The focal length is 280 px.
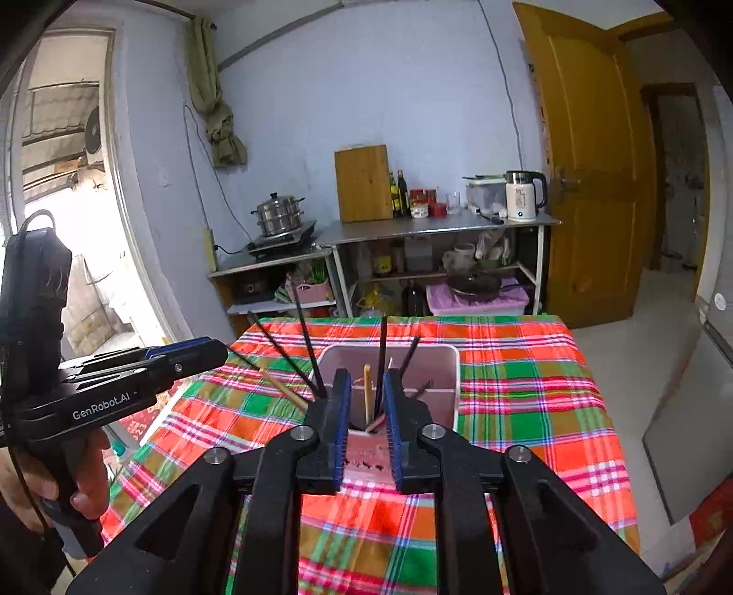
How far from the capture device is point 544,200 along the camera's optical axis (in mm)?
1040

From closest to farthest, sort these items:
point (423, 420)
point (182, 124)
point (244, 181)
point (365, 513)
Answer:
point (423, 420), point (365, 513), point (182, 124), point (244, 181)

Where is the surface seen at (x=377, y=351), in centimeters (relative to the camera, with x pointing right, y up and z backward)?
(1.4, -4.9, -31.2)

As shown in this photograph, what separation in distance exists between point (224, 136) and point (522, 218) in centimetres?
175.4

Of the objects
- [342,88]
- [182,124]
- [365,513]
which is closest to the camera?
[365,513]

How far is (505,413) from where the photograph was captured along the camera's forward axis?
1.089 ft

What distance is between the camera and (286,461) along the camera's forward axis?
0.213ft

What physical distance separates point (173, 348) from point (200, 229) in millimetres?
1487

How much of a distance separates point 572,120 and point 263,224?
1752 mm

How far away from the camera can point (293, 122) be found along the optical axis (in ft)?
4.668

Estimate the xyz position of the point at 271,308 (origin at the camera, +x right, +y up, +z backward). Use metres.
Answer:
(-0.504, -0.008, -1.481)

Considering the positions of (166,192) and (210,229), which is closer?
(166,192)

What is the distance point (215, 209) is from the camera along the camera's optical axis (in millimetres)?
1423

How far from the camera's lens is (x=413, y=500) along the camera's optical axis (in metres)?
0.263

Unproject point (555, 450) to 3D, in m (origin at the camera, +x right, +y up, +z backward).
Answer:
(0.238, -0.179, -0.257)

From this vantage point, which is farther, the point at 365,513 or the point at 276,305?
the point at 276,305

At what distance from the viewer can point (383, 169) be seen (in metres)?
1.452

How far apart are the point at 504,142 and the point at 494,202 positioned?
1.467 feet

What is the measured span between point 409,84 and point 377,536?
1.857 metres

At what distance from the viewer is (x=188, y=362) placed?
0.144m

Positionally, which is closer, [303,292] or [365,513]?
[365,513]

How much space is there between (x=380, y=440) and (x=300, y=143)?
172.5 centimetres

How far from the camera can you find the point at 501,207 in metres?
1.285
